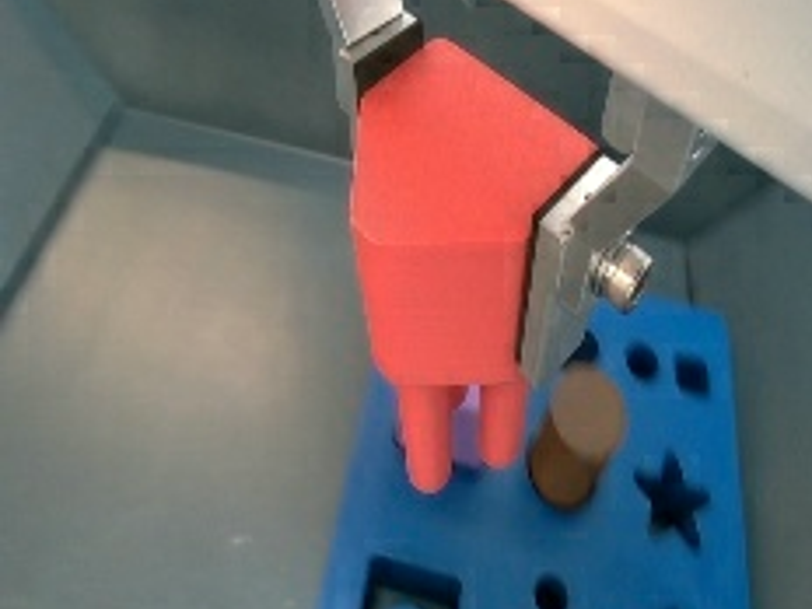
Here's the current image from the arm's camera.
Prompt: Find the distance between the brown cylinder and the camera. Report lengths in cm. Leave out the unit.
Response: 27.7

